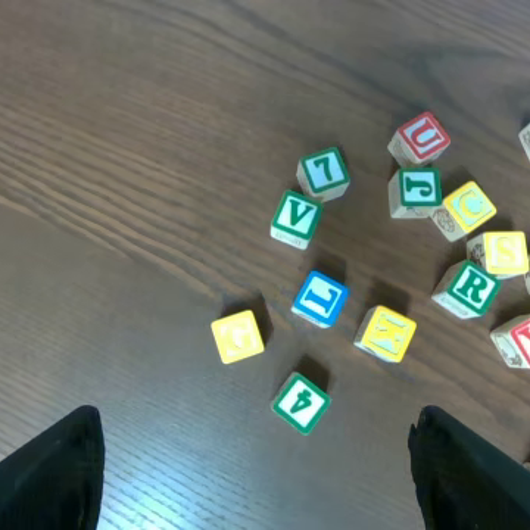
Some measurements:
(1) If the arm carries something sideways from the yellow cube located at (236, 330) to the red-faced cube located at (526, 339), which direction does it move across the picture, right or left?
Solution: Right
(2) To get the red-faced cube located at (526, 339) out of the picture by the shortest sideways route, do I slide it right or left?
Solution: Right
